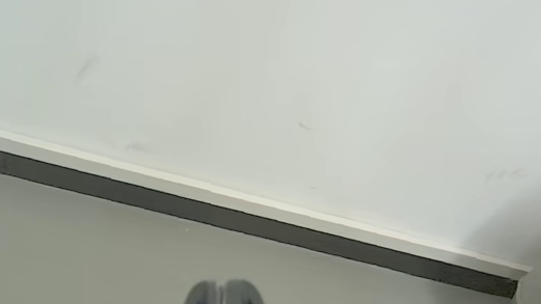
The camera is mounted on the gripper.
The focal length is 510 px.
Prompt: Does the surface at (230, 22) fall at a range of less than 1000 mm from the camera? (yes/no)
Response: Yes

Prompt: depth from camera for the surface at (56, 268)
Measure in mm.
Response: 597 mm

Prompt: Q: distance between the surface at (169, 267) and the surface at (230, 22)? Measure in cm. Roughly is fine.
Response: 32 cm

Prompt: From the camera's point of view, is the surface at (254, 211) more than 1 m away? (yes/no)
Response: No

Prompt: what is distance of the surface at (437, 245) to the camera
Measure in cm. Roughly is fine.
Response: 80 cm

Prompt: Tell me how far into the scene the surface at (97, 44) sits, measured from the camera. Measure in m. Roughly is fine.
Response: 0.61 m

